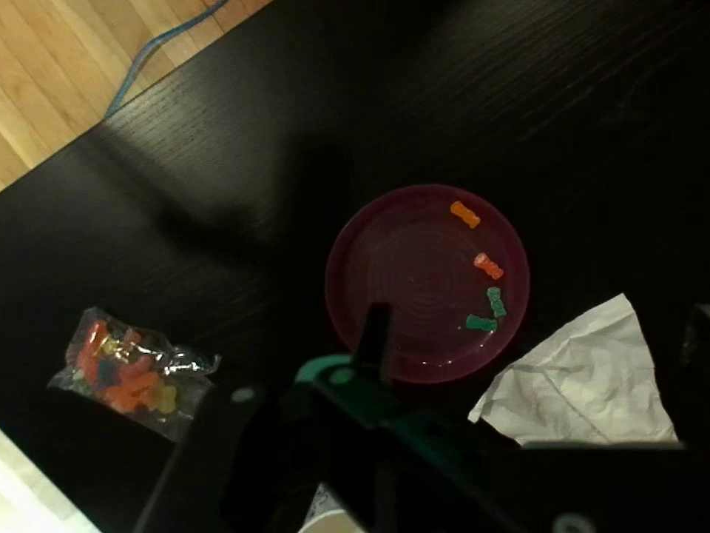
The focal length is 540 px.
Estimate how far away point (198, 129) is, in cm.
46.6
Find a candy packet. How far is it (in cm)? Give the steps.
Position in the image: (132, 370)
Edge pixels: (118, 413), (154, 331)
Apparent size = sqrt((154 - 118)**2 + (413 - 331)**2) = 90 px
Physical size ~ 8.5 cm
Depth = focal length * physical size / apparent size = 540 * 8.5 / 90 = 51.0 cm
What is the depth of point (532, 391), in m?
0.53
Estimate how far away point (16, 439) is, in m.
0.51
